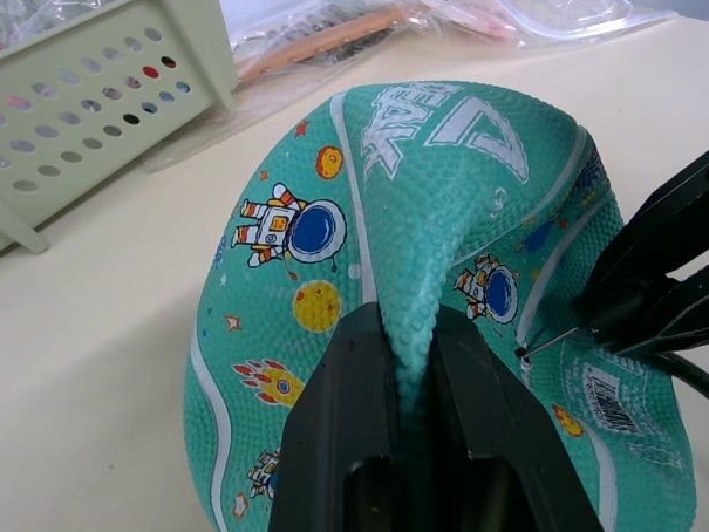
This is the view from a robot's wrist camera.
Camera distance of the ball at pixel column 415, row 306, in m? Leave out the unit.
0.070

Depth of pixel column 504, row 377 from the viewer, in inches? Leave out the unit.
2.6

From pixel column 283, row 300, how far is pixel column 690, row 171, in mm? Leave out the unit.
119

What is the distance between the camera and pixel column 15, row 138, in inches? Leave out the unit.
11.0

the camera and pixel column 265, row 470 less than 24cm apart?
Yes.

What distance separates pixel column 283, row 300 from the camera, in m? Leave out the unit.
0.124

